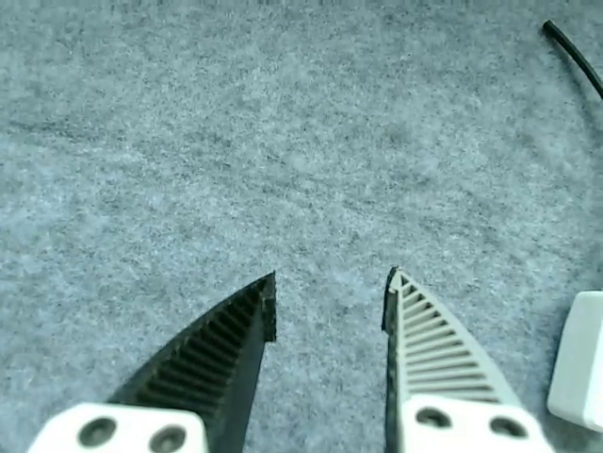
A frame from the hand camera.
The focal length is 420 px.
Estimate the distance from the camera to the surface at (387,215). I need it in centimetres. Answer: 17.6 centimetres
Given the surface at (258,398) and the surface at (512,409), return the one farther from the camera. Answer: The surface at (258,398)
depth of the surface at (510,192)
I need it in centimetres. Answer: 18.1 centimetres
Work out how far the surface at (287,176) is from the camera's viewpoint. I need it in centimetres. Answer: 17.7 centimetres
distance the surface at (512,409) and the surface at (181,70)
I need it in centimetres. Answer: 17.2 centimetres
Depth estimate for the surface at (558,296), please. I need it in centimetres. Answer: 17.3 centimetres
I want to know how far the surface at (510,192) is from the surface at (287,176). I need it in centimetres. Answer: 9.4 centimetres
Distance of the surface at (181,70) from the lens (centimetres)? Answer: 18.4 centimetres
